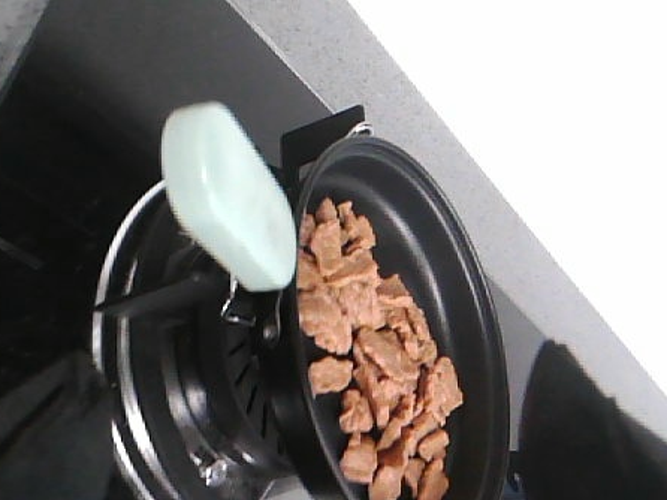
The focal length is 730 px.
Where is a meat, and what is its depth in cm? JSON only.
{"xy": [358, 416], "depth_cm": 27.7}
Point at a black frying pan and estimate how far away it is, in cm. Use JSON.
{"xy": [423, 247], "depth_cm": 35.9}
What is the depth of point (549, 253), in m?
0.726
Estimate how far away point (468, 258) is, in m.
0.363
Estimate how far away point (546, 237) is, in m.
0.707
